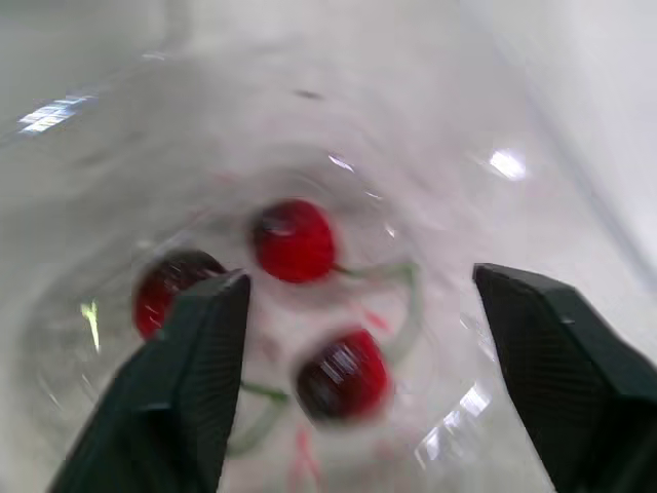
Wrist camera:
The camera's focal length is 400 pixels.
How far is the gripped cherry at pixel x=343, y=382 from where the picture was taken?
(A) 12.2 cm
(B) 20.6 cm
(A) 12.2 cm
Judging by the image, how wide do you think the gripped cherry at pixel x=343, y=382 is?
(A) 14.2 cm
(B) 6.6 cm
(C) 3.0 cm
(C) 3.0 cm
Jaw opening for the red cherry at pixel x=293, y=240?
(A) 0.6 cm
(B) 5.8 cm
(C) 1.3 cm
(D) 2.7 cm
(D) 2.7 cm
